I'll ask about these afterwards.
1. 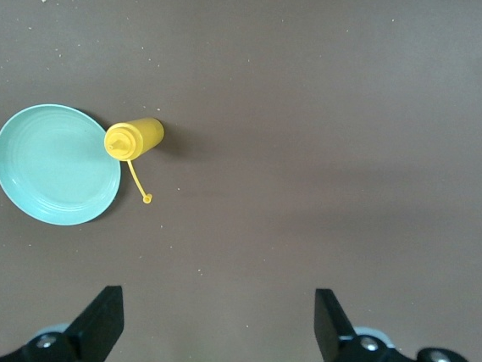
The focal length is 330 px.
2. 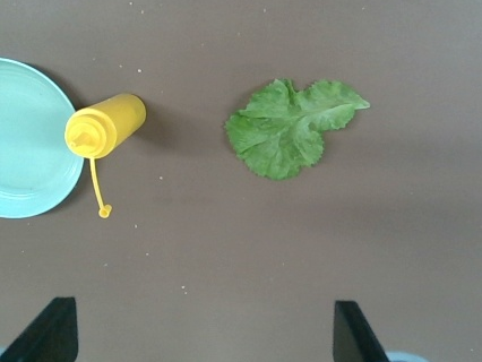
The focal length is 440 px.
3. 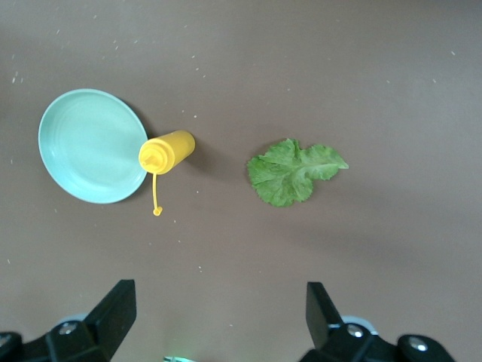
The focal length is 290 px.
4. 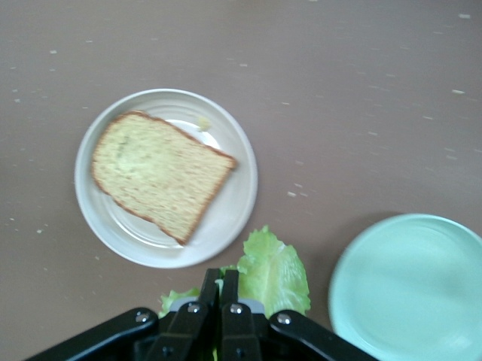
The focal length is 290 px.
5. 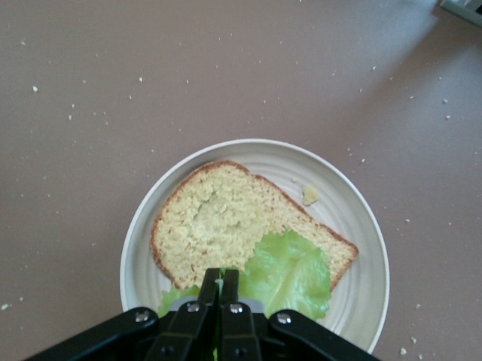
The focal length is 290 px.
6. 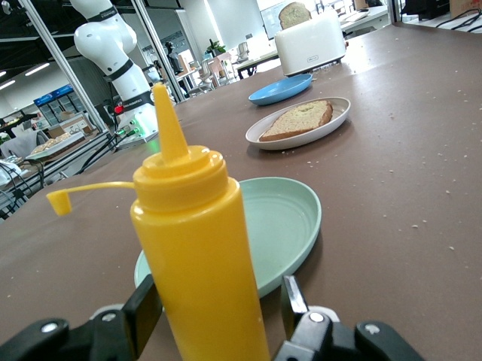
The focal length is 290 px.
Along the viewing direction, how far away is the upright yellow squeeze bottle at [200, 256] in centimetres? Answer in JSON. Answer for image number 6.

{"estimate_cm": 10.7}

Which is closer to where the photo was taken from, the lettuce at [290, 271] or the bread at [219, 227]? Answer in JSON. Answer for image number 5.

{"estimate": "lettuce"}

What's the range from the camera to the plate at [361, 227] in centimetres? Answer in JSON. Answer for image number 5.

{"estimate_cm": 24.4}

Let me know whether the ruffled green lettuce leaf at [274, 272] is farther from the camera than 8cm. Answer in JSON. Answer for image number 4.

{"estimate": true}

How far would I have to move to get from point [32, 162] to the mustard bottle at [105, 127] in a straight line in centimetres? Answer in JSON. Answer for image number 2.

{"estimate_cm": 21.1}

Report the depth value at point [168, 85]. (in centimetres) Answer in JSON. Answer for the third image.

{"estimate_cm": 49.0}

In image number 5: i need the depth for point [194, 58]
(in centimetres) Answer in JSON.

{"estimate_cm": 29.3}

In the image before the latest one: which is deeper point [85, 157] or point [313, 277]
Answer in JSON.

{"estimate": "point [85, 157]"}

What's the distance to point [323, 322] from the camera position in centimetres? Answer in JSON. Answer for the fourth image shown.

{"estimate_cm": 35.1}

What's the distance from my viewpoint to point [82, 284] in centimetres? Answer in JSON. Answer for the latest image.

{"estimate_cm": 35.8}

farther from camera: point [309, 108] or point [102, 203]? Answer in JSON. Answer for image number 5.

{"estimate": "point [309, 108]"}

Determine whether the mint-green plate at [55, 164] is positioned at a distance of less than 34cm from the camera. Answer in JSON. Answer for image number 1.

{"estimate": false}

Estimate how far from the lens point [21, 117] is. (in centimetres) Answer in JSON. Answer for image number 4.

{"estimate_cm": 34.5}

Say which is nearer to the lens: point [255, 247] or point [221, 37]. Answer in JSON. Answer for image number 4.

{"estimate": "point [255, 247]"}

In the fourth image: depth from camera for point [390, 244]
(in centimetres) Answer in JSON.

{"estimate_cm": 34.0}

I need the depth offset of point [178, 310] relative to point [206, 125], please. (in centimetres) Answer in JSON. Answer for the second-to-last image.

{"estimate_cm": -15.6}

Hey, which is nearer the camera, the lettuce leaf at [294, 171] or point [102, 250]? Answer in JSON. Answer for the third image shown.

{"estimate": "lettuce leaf at [294, 171]"}

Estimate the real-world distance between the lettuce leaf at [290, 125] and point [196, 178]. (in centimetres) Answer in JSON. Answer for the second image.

{"estimate_cm": 13.6}

